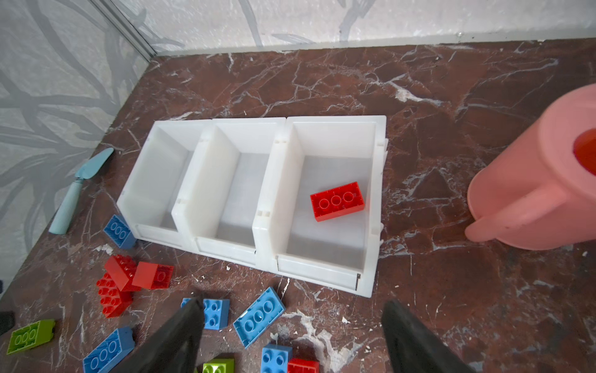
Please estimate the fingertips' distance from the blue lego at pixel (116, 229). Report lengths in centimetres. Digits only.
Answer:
42.0
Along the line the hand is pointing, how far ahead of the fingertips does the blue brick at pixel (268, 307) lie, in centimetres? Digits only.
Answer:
11.5
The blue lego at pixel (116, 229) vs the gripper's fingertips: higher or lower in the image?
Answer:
higher
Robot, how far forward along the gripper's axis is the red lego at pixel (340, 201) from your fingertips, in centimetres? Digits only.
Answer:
17.7
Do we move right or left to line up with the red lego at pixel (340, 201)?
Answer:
right
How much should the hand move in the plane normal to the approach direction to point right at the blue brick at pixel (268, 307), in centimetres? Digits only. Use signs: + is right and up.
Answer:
-2.6, -16.1
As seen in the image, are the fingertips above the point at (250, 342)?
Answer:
yes
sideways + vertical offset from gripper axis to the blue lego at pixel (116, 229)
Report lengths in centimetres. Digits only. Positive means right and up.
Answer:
-30.7, -14.4
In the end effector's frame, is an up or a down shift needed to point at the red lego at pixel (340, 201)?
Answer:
down
